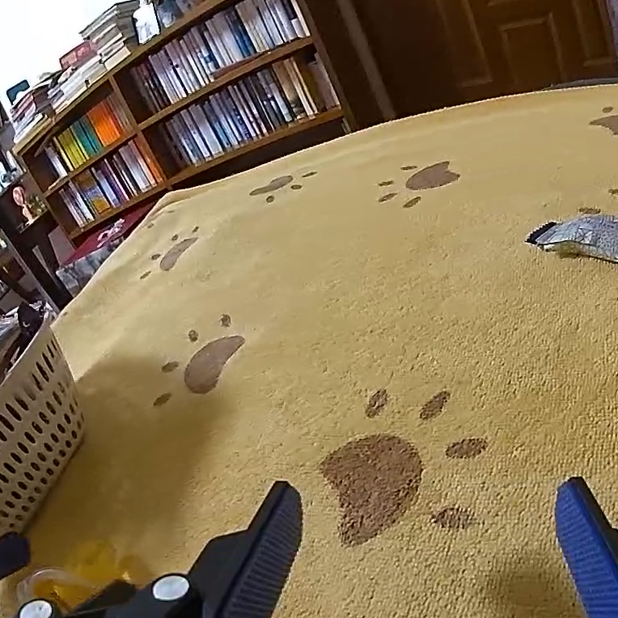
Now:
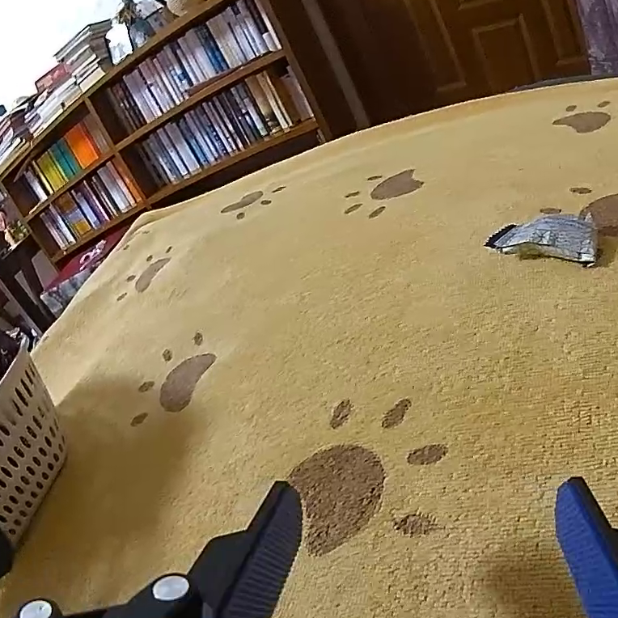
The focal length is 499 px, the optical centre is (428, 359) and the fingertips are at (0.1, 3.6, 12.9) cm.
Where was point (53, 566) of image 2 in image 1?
[68, 546]
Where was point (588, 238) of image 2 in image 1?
out of view
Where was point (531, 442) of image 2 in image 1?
[571, 441]
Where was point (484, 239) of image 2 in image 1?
[523, 235]
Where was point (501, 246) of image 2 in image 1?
[542, 243]
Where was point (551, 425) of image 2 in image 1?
[592, 424]
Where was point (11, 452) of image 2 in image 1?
[29, 427]
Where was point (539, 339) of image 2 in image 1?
[579, 338]
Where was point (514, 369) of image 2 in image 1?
[554, 367]
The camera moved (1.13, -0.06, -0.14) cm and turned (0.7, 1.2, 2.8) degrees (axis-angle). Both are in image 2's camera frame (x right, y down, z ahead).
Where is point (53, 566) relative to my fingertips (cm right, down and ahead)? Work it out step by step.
In image 1: (68, 546)
Lens distortion: too large to triangulate
Depth by eye ≈ 19.0 cm
Right of the camera ≈ -19.7 cm
Down from the camera ≈ 10.9 cm
Offset = (right, down, depth) - fingertips = (-19.7, 10.9, 19.0) - (0.1, 3.6, 12.9) = (-19.8, 7.3, 6.1) cm
If I closed now, would that point be between the fingertips? no
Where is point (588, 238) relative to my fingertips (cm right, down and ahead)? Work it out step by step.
In image 1: out of view, so can't triangulate
Depth by eye ≈ 20.8 cm
Right of the camera ≈ 7.1 cm
Down from the camera ≈ -5.4 cm
Offset = (right, down, depth) - fingertips = (7.1, -5.4, 20.8) - (0.1, 3.6, 12.9) = (7.0, -9.0, 7.9) cm
If I closed now, would that point be between the fingertips? no
